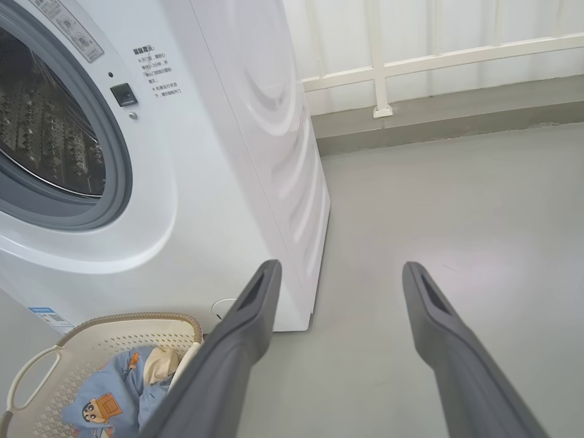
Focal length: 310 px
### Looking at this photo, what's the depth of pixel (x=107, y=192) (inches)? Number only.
17.5

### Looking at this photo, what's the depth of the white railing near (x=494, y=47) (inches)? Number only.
35.4

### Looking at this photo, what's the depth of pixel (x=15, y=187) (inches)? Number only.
20.5

